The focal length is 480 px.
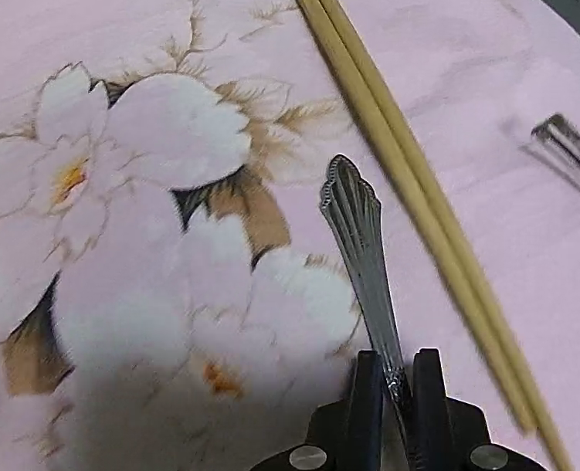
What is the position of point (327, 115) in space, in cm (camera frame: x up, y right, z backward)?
(4.3, 1.3, -16.5)

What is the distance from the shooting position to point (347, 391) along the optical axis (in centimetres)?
11.8

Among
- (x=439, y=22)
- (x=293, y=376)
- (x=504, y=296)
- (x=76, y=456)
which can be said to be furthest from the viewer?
(x=439, y=22)

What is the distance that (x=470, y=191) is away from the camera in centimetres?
15.5

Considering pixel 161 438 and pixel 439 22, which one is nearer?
pixel 161 438

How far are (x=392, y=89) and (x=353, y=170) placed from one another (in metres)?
0.049

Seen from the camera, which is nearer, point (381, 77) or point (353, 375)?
point (353, 375)

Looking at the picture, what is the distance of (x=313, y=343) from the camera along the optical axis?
0.402 feet

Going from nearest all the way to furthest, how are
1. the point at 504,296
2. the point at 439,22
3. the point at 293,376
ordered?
the point at 293,376
the point at 504,296
the point at 439,22

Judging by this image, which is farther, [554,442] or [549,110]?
[549,110]

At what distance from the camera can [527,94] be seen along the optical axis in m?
0.188

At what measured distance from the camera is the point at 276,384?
0.114m

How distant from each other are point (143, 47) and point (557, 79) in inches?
7.50

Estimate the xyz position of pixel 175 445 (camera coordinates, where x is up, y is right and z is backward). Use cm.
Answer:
(-4.8, -2.8, -10.1)

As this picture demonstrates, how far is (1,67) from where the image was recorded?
0.151 meters

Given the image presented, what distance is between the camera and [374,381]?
104 mm

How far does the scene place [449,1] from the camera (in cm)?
21.9

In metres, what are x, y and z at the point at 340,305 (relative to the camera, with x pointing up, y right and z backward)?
(-0.019, 0.014, -0.130)

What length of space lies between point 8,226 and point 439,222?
0.133m

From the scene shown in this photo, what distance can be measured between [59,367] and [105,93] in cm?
9.2

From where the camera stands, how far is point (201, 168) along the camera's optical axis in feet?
0.466

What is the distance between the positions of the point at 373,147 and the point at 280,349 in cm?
7.9

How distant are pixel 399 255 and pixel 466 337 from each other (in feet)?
0.105
